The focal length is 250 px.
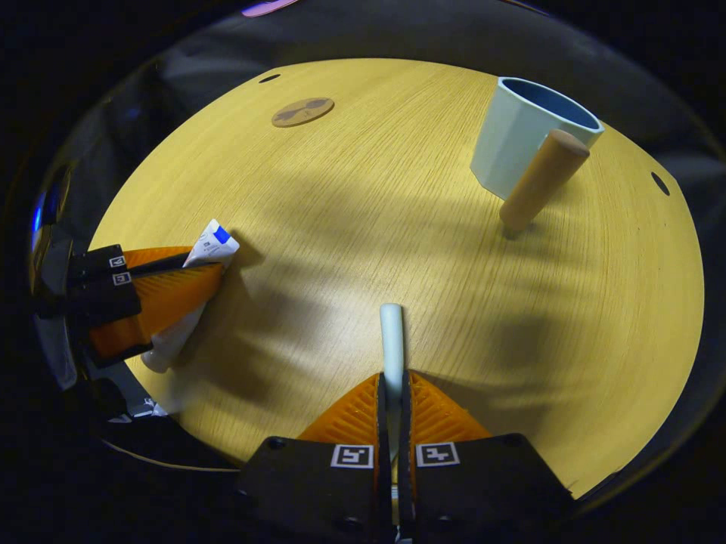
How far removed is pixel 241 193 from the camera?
206 mm

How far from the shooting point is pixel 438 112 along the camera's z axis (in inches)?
8.49

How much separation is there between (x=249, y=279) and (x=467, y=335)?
16.1 centimetres

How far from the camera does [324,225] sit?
178mm

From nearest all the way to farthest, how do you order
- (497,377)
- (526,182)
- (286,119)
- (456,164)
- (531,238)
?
(526,182), (497,377), (531,238), (456,164), (286,119)

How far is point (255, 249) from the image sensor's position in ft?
0.592

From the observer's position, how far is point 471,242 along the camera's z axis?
0.157 meters

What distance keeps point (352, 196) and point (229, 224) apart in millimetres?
115

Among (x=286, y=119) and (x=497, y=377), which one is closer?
(x=497, y=377)

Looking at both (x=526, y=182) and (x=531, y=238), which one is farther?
(x=531, y=238)

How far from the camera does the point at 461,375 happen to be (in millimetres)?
129

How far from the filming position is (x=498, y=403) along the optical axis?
11.7 cm

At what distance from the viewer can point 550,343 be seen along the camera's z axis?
0.123m

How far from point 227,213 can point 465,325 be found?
227 mm

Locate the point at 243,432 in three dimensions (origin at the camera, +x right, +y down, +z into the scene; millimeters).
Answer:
(-99, 139, 133)

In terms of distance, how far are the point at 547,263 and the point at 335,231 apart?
6.37 inches

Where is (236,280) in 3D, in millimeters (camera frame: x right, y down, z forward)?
(-101, 7, 174)

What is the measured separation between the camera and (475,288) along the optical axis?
0.478 ft

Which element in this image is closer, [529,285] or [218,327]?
[529,285]

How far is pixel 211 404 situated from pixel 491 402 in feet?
0.702

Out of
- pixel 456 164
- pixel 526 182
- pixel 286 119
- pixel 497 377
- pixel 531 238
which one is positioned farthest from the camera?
pixel 286 119

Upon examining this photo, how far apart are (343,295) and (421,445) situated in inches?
4.45

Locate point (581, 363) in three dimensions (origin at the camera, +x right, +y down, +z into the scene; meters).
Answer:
(0.158, 0.076, 0.111)
